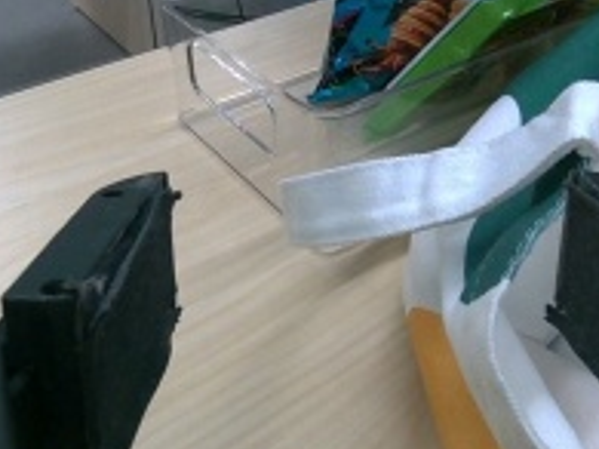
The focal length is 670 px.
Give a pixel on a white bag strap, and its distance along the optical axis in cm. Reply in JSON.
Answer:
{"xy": [450, 179], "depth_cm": 18.9}

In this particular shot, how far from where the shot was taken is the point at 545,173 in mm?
174

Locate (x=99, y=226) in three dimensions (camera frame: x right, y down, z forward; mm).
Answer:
(-25, 0, 84)

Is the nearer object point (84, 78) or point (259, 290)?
point (259, 290)

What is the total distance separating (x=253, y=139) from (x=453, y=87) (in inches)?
4.35

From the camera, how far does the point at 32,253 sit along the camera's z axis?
0.323 meters

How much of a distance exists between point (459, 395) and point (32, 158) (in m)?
0.278

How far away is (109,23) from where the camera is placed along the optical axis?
189.3 centimetres

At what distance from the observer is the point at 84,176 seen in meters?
0.368

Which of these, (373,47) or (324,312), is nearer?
(324,312)

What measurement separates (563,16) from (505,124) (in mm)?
134

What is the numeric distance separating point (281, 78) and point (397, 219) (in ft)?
0.870

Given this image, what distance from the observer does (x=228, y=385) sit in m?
0.268

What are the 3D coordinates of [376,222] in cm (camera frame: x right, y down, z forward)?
(2.3, -0.1, 20.1)

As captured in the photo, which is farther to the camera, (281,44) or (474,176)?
(281,44)

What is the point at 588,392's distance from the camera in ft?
0.783

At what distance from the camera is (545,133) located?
0.166 m

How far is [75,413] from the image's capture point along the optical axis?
73mm
